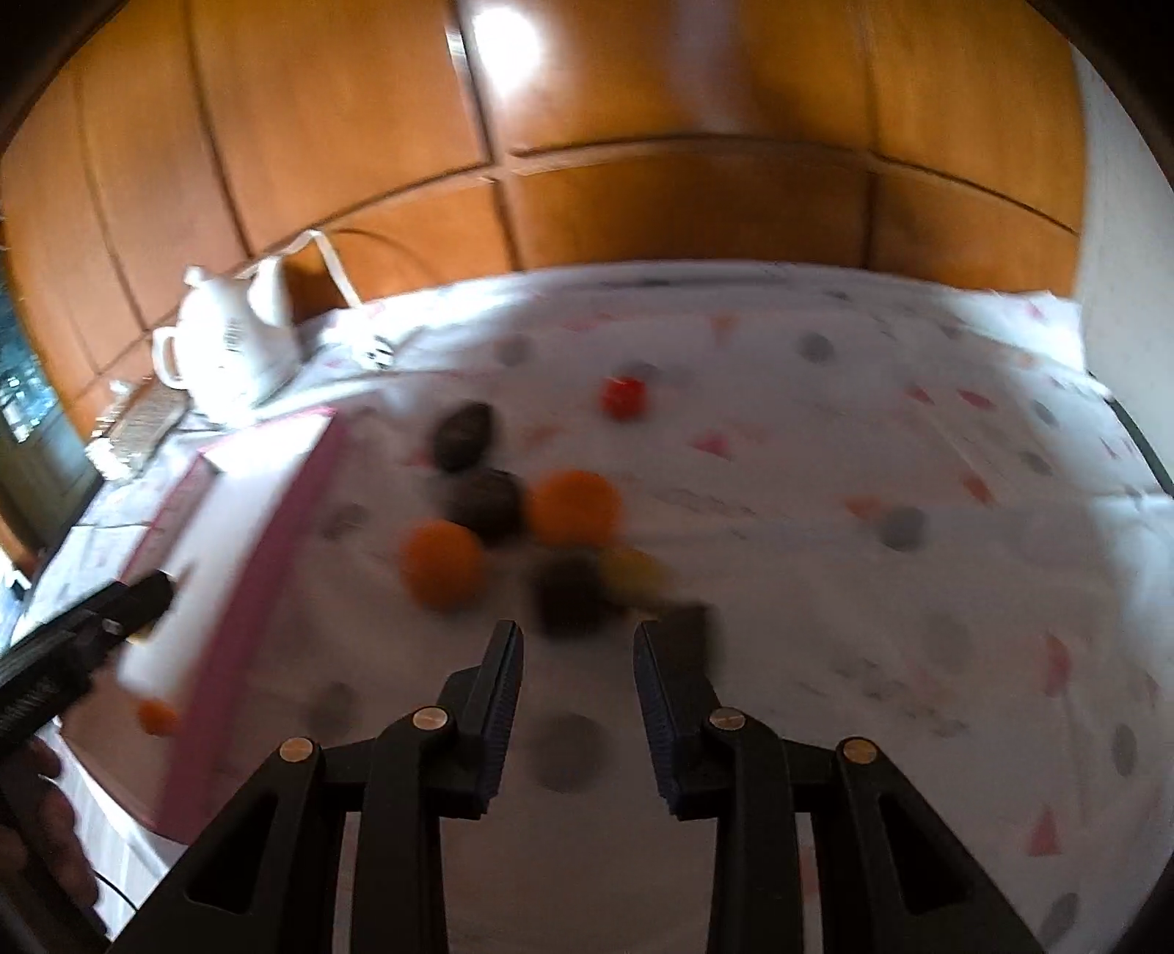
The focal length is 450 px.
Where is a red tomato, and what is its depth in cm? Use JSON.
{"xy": [625, 395], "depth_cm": 26.5}
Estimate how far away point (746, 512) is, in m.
0.21
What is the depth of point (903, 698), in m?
0.13
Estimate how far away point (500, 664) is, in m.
0.10
